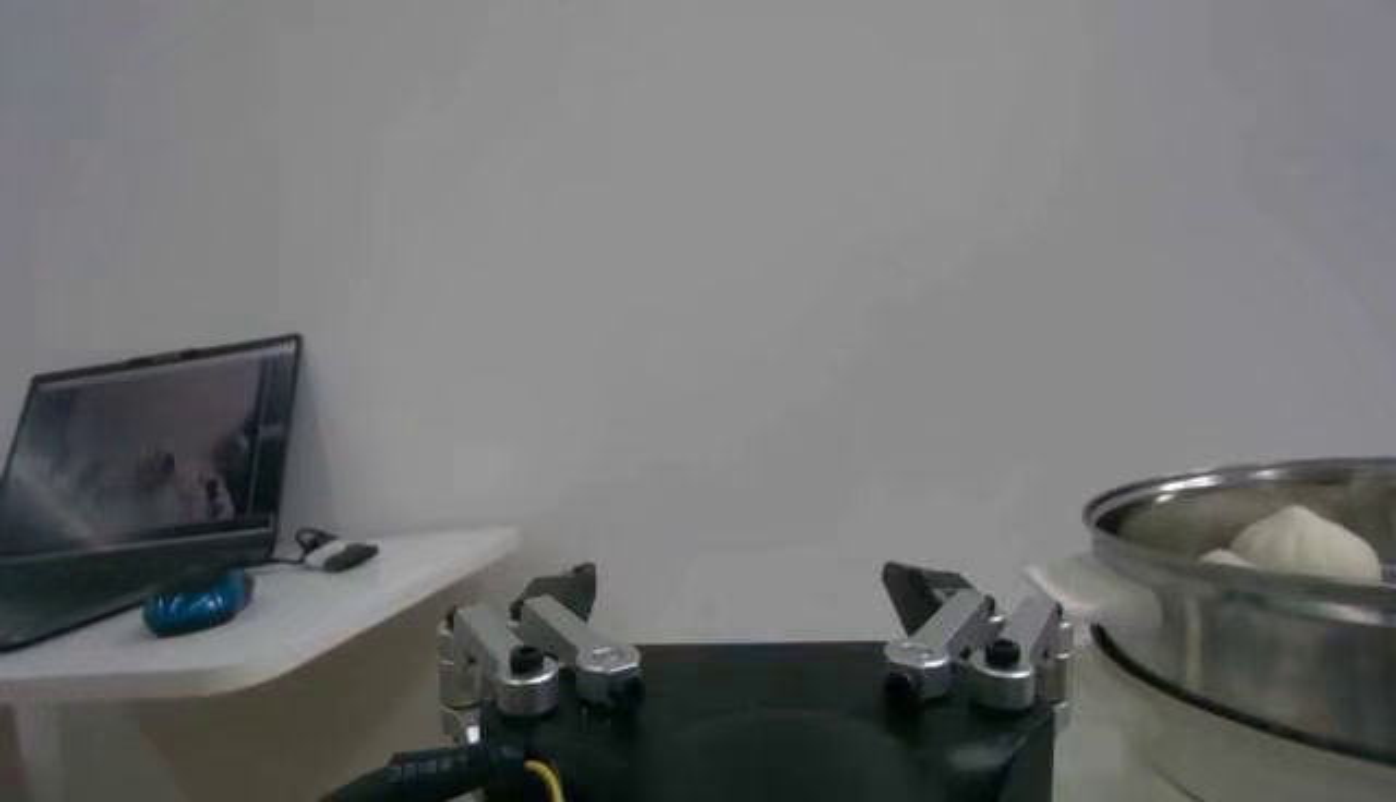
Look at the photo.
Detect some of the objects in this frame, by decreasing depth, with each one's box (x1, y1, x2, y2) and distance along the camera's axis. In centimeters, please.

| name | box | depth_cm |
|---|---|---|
| black laptop | [0, 336, 301, 652] | 79.7 |
| blue computer mouse | [142, 569, 253, 636] | 48.2 |
| white steamed bun | [1230, 506, 1381, 582] | 45.2 |
| metal steamer pot | [1027, 458, 1396, 765] | 29.7 |

